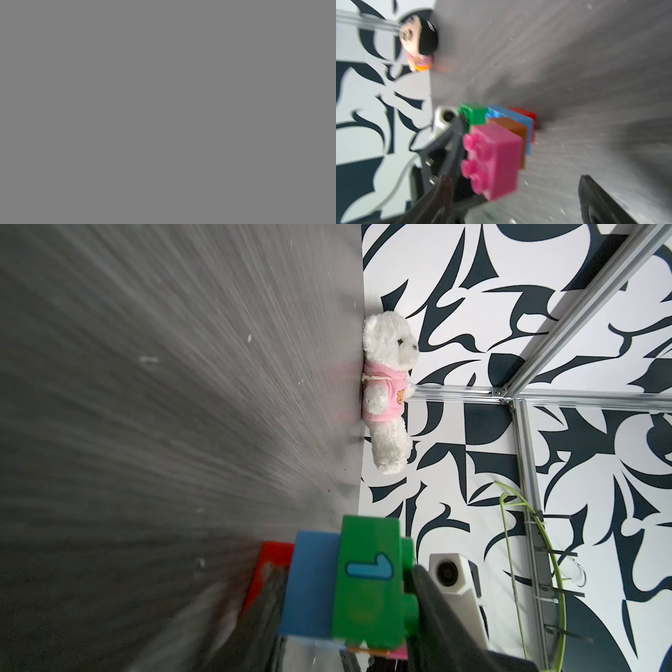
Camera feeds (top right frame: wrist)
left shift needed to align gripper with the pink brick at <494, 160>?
Yes
